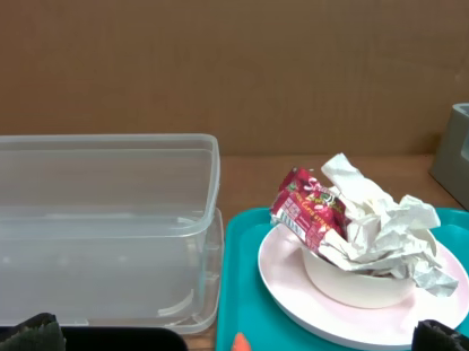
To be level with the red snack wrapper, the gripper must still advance 8.7 inches.
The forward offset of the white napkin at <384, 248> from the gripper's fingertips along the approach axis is 5.9 inches.
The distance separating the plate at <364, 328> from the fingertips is 9.0 inches.
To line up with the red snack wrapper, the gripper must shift right.
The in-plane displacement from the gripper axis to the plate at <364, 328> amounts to 4.0 inches right and 5.7 inches down.
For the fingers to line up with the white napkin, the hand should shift 4.1 inches right.
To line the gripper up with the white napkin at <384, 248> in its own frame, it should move 4.1 inches right and 2.8 inches down.
